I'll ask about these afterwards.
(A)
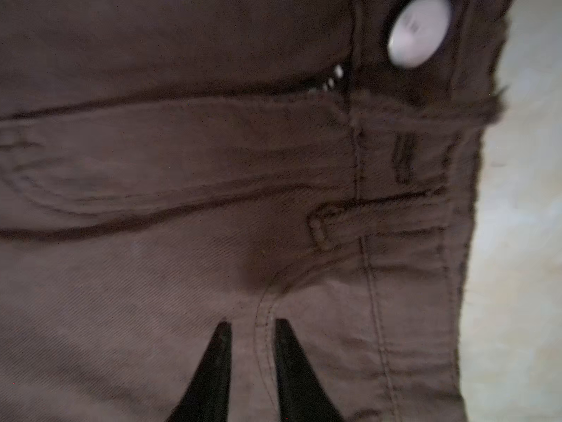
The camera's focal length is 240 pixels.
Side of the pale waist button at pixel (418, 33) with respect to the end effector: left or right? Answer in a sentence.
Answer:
For the pale waist button at pixel (418, 33), it's right.
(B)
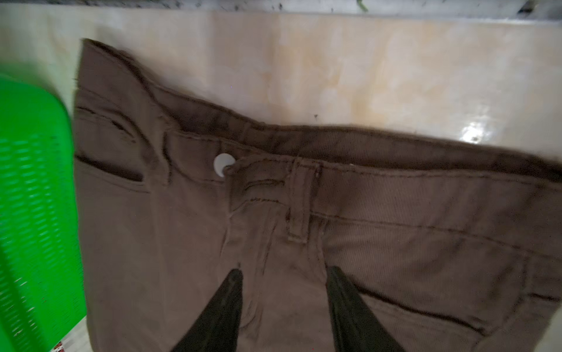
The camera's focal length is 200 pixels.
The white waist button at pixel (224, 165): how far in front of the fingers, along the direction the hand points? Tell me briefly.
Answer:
7.3 cm from the fingertips.
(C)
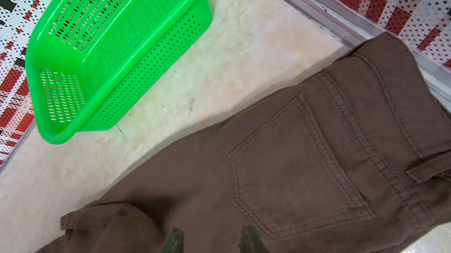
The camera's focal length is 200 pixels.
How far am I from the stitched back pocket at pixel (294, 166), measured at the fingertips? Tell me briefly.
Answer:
roughly 17.6 cm
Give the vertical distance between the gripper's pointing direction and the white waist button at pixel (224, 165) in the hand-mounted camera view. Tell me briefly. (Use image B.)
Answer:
A correction of 2.7 cm up.
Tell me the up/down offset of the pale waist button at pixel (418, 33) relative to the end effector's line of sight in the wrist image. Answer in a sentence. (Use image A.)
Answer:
Go 10.2 cm up.
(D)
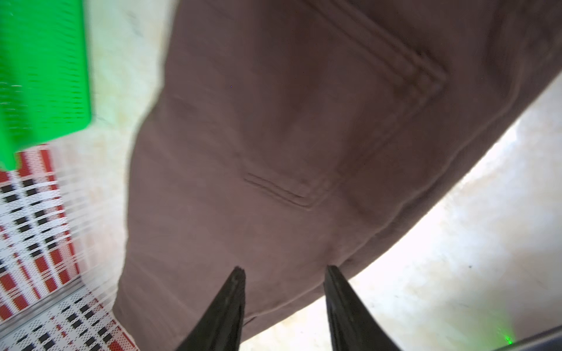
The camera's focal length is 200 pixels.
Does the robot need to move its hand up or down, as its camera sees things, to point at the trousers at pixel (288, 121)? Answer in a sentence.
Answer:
The answer is up.
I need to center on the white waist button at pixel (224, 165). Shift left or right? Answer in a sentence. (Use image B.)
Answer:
For the white waist button at pixel (224, 165), it's left.
